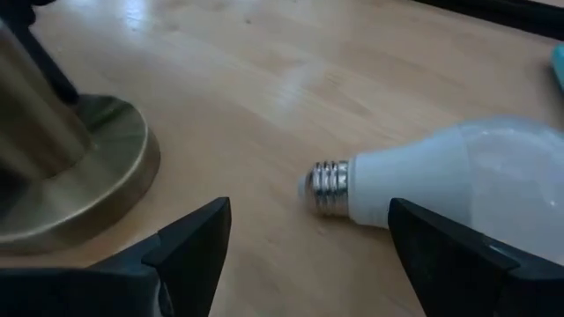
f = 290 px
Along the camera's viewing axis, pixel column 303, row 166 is 16.1 cm out.
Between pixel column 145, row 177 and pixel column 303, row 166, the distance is 8.4 cm.
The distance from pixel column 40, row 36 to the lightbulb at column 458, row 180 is 34.1 cm.
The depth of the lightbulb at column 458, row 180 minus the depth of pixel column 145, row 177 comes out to -4.5 cm.
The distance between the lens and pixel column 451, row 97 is 20.3 cm.
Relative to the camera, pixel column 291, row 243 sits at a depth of 13.2 cm.
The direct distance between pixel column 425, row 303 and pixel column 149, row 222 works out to 12.0 cm.
